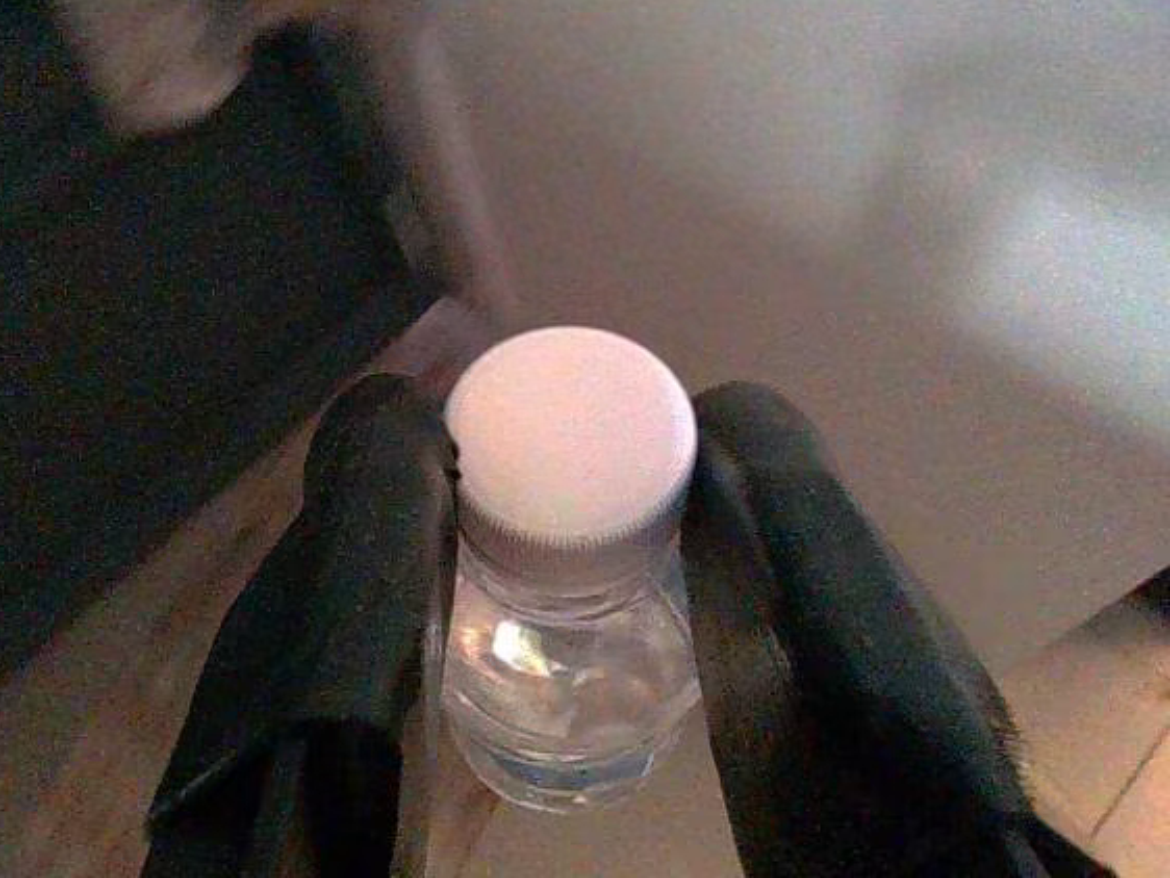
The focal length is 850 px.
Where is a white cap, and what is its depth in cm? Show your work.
Position in the image: (571, 421)
Edges: (558, 327), (592, 589)
Size in pixels = √((592 − 558)² + (589 − 327)²) = 264 px
True size ≈ 3.0 cm
Depth = focal length × true size / size in pixels = 850 × 3.0 / 264 = 9.7 cm
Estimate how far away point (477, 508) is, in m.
0.087
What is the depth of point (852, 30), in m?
0.231
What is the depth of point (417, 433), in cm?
8.4
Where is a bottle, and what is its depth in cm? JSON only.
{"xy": [571, 681], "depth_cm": 10.9}
